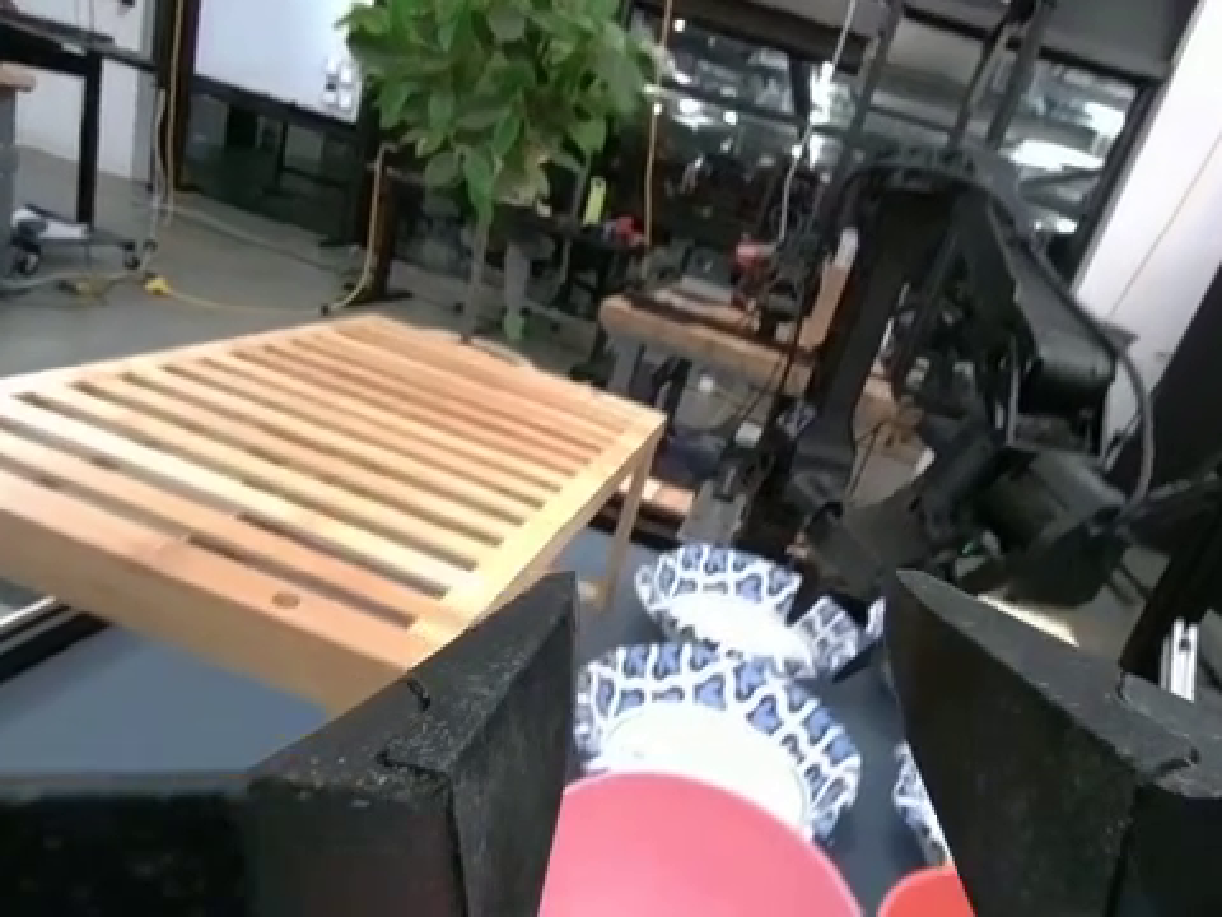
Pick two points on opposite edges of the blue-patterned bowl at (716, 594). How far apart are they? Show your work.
Physical size ≈ 18.6 cm
Opposite edges: (637, 571), (863, 648)
Apparent size = sqrt((863 - 637)^2 + (648 - 571)^2) = 239 px
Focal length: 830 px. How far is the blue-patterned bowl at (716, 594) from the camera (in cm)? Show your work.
Distance = focal length * physical size / apparent size = 830 * 18.6 / 239 = 64.6 cm
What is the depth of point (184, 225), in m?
3.855
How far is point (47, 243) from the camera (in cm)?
275.6
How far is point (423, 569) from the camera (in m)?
0.321
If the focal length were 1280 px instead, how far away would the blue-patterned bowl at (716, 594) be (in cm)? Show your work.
Distance = focal length * physical size / apparent size = 1280 * 18.6 / 239 = 99.6 cm
